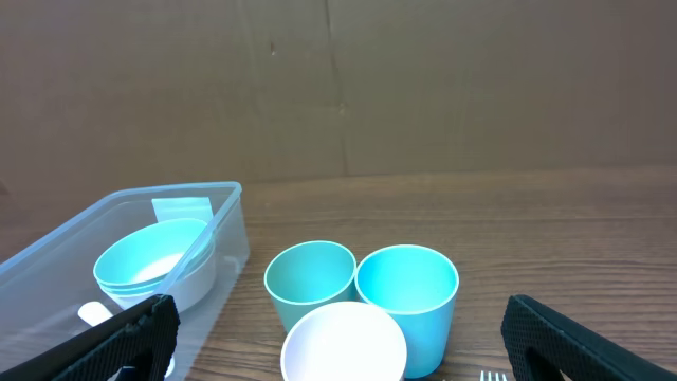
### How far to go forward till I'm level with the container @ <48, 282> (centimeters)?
Roughly 20.2 cm.

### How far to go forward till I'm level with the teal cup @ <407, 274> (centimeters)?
Roughly 16.6 cm.

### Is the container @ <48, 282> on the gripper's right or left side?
The container @ <48, 282>? left.

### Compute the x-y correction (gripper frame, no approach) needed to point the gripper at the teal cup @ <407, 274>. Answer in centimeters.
Shift 6.1 cm right and 11.8 cm down.

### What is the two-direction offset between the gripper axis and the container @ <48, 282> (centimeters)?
Move 29.5 cm left and 15.9 cm down.

